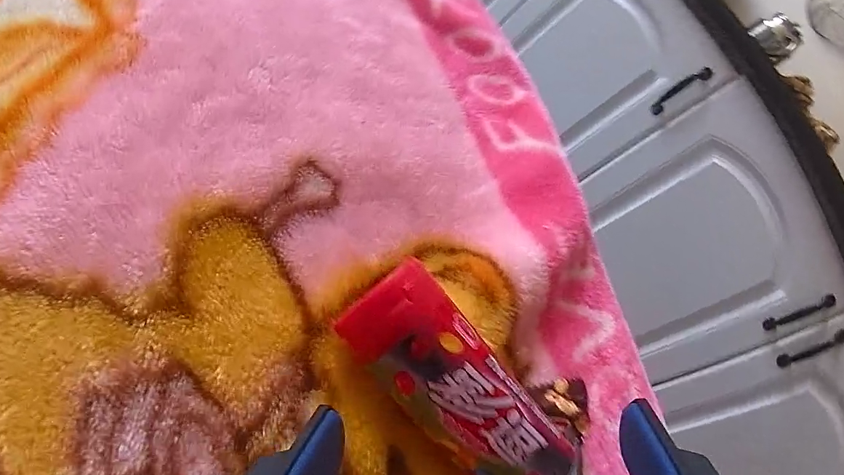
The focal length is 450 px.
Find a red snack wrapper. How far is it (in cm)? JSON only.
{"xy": [406, 329], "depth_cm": 12.7}
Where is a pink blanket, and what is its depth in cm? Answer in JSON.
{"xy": [169, 140], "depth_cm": 12.0}
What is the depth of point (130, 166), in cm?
10.8
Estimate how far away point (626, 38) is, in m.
0.66
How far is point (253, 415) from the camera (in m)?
0.11
